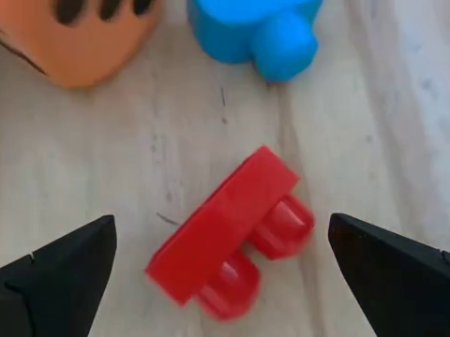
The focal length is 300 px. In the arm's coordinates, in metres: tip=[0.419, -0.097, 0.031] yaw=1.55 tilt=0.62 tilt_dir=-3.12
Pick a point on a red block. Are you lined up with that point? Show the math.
Red block: pixel (232, 238)
Where the gripper would land if lowered vertically: (220, 225)
Offset right in the image ≈ 0.004 m
Offset up in the image ≈ -0.005 m
Image right, in the arm's axes = (cos(yaw), sin(yaw)) = (cos(1.55), sin(1.55)) = (0.021, 1.000)
Image up, in the arm's axes = (-sin(yaw), cos(yaw)) = (-1.000, 0.021)
Move = offset right × image right + offset up × image up = 0.004 × (0.021, 1.000) + (-0.005) × (-1.000, 0.021) = (0.005, 0.004) m
New position = tip + move = (0.419, -0.097) + (0.005, 0.004) = (0.424, -0.093) m
Distance to move = √(0.005² + 0.004²) = 0.006 m
Lined up (within 0.02 m)? 0.006 < 0.02, so yes
